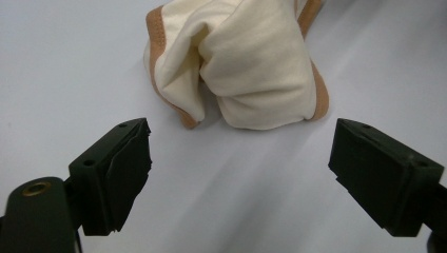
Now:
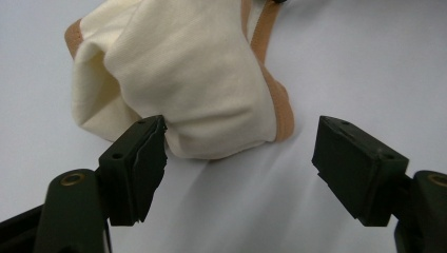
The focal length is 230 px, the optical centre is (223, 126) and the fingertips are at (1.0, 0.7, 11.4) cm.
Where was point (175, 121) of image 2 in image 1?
[244, 92]
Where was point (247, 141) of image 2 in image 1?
[292, 115]
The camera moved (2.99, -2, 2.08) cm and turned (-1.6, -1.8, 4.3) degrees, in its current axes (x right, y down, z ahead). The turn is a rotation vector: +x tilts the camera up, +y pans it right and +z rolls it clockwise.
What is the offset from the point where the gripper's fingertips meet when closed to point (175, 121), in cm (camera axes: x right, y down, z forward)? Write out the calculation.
Match in image 1: (244, 92)
Lens distortion: small
Corrected for the turn = (244, 92) rotated by (1.6, 1.8, -4.3) degrees = (249, 84)
Disparity in x = 249 - 175 = 74 px
Pixels from centre = 249 - 223 = 26 px
Depth = (focal length * move right - pixels from centre * move ahead) / disparity = (230 * 2.99 - 26 * 2.08) / 74 = (687.7 - 54.08) / 74 = 633.62 / 74 = 8.6 cm
Right of the camera = (x - centre x) * depth / focal length = (175 - 223) * 8.6 / 230 = -1.8 cm
Down from the camera = (y - centre y) * depth / focal length = (121 - 126) * 8.6 / 230 = -0.2 cm
From the fingertips = (right, down, depth) - fingertips = (-1.8, -0.2, 8.6) - (1.0, 0.7, 11.4) = (-2.8, -0.9, -2.8) cm
Between the fingers? maybe
